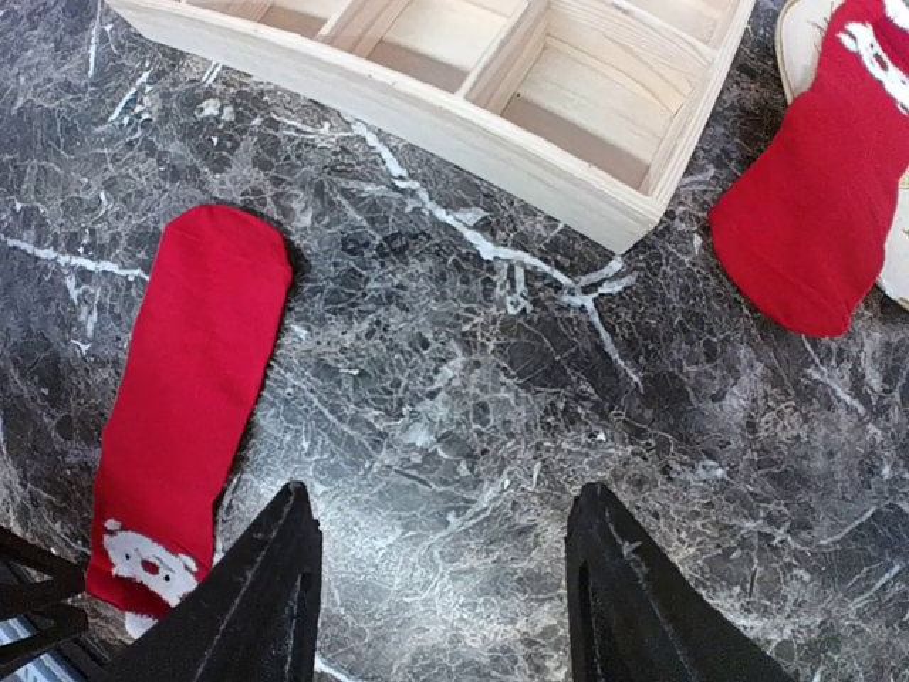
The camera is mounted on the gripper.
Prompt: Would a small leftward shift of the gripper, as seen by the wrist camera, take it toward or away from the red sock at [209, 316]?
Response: Toward.

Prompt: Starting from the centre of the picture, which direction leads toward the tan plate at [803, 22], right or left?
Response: Right.

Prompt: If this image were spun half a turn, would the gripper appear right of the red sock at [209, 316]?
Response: No.

